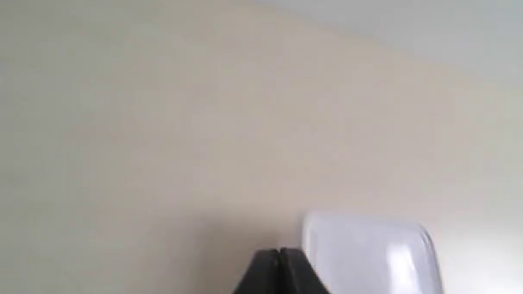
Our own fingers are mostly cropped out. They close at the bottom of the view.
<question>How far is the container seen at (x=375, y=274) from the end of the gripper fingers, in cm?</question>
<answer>42.7 centimeters</answer>
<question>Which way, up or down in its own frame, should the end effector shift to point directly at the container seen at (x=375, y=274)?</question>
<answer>down</answer>
